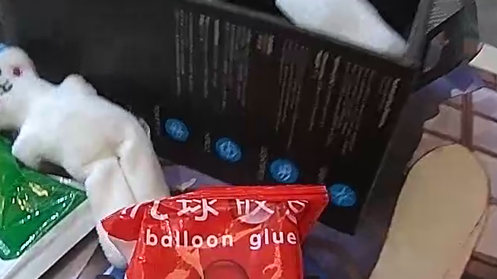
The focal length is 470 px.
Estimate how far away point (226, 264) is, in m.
0.108
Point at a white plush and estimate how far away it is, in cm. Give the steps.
Location: (70, 126)
Edge pixels: (47, 161), (97, 94)
Apparent size = sqrt((97 - 47)^2 + (161 - 94)^2) = 84 px
Physical size ≈ 3.1 cm
Distance = focal length * physical size / apparent size = 470 * 3.1 / 84 = 17.3 cm
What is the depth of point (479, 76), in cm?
24.1
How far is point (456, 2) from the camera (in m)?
0.313
